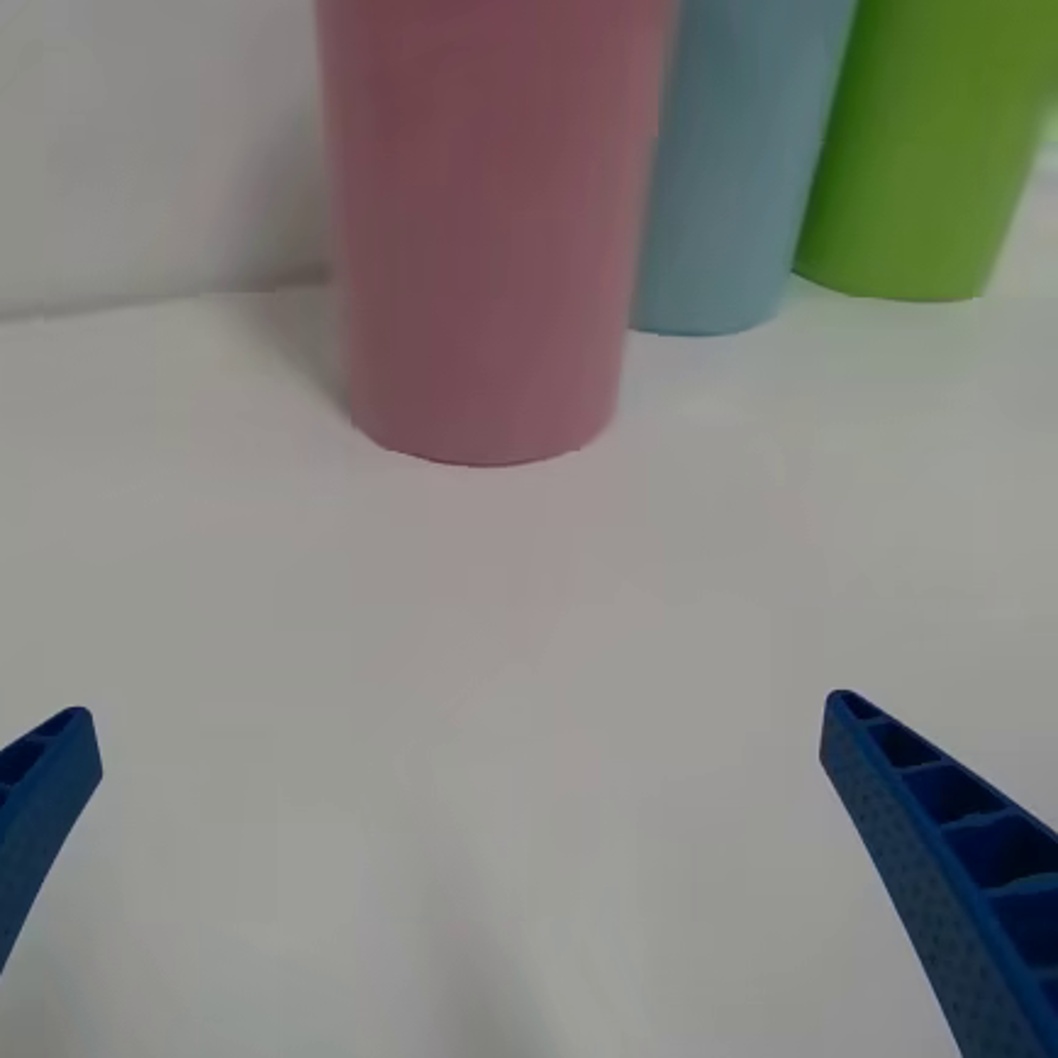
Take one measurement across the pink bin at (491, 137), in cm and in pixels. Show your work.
True size ~ 13.9 cm
Edge pixels: (334, 186), (645, 193)
Size in the image = sqrt((645 - 334)**2 + (193 - 186)**2) = 311 px
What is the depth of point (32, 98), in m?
0.522
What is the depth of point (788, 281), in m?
0.655
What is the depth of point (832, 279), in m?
0.646
